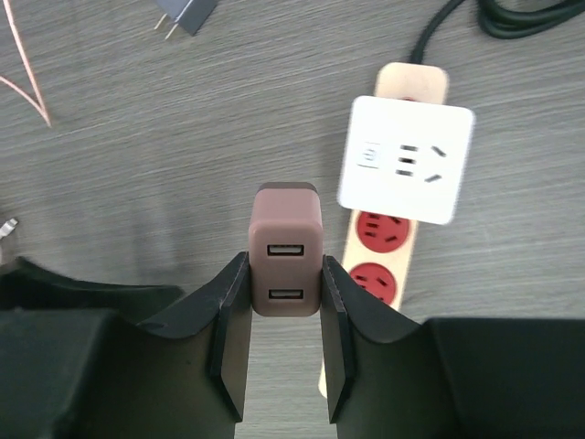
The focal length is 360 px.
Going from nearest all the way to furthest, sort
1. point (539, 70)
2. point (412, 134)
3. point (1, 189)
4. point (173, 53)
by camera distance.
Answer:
1. point (412, 134)
2. point (539, 70)
3. point (173, 53)
4. point (1, 189)

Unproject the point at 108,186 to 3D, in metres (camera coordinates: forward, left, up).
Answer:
(0.326, 0.170, 0.030)

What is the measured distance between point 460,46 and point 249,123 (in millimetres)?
167

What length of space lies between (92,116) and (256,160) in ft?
0.530

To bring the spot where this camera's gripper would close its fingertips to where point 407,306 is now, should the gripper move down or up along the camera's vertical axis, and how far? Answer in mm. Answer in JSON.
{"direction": "down", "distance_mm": 50}

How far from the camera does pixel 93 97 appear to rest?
0.321 m

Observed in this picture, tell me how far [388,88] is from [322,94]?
57mm

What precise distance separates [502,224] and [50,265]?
403 millimetres

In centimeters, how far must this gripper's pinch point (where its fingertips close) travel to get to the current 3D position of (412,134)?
9.2

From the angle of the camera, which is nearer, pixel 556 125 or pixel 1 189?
pixel 556 125

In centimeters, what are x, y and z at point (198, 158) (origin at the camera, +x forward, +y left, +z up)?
(30.4, 8.1, 5.1)

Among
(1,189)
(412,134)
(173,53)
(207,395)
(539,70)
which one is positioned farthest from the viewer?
(1,189)

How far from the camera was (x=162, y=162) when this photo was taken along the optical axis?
31.2 centimetres

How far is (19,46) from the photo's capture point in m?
0.328

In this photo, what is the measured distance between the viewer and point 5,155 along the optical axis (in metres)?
0.347

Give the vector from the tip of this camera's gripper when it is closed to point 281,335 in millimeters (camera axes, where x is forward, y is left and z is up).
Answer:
(154, 8, -81)

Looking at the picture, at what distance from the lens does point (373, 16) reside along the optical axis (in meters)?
0.265

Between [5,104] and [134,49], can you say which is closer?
[134,49]

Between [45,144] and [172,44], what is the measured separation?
0.518 feet

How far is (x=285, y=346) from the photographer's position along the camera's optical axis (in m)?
0.304

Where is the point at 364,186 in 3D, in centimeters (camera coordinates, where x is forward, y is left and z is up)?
(18.7, -3.7, 1.7)

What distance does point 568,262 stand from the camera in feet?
0.826

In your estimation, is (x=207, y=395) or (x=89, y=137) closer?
(x=207, y=395)

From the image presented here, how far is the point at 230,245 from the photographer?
0.306 m

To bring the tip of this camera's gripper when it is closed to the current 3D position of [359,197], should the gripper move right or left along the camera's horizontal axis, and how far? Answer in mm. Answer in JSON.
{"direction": "right", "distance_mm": 37}

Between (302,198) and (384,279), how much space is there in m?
0.139

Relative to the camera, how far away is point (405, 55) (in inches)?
10.34
